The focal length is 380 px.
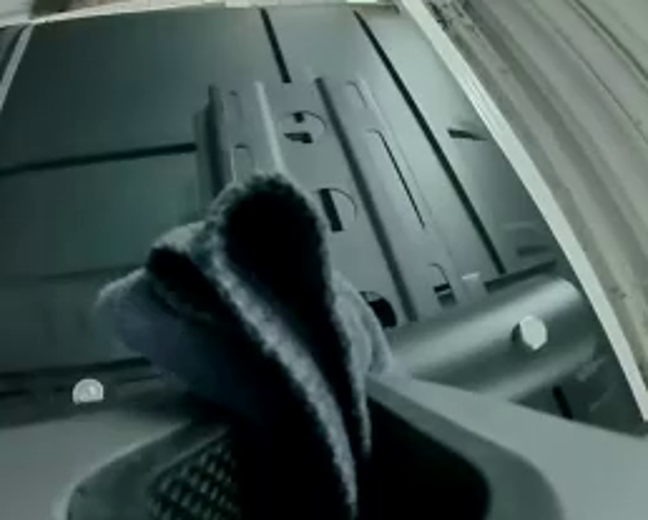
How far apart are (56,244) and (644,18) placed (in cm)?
184.9

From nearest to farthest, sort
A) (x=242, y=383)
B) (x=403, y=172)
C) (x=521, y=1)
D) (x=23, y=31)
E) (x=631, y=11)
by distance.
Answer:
(x=242, y=383), (x=403, y=172), (x=23, y=31), (x=631, y=11), (x=521, y=1)

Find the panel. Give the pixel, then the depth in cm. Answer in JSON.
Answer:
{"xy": [111, 174], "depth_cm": 29.2}

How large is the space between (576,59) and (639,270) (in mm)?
974

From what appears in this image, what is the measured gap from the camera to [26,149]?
28.7 cm

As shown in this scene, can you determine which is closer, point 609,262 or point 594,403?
point 594,403

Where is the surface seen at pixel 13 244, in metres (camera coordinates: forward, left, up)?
(0.250, 0.242, 0.003)

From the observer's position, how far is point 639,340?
111.5cm

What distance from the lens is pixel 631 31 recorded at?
3.551 ft

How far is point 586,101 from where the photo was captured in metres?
1.403

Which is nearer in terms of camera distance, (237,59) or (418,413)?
(418,413)

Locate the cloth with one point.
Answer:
(259, 312)

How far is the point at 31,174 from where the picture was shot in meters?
0.277

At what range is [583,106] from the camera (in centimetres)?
142.5

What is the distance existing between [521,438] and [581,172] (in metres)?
1.925

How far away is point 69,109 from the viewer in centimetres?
31.5

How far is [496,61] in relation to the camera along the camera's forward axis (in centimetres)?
171.5

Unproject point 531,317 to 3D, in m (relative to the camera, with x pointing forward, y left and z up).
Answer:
(0.143, -0.082, -0.025)

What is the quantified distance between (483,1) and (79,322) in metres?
2.438
